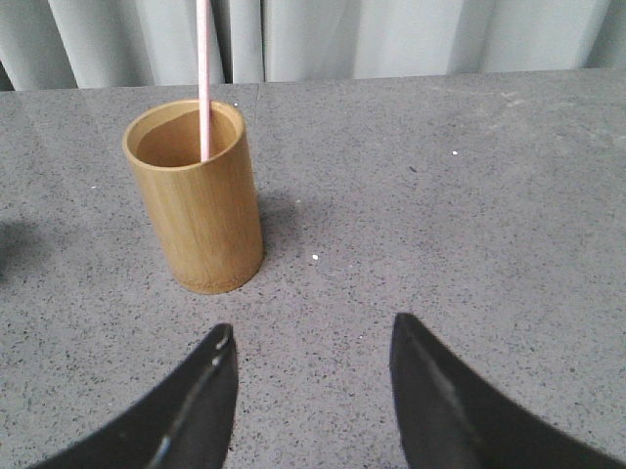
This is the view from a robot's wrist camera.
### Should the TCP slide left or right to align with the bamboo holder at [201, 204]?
Left, judging by the image.

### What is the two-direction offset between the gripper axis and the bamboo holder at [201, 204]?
Move the gripper 0.075 m to the left and 0.027 m down.

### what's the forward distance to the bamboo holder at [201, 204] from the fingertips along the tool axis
Still 0.197 m.

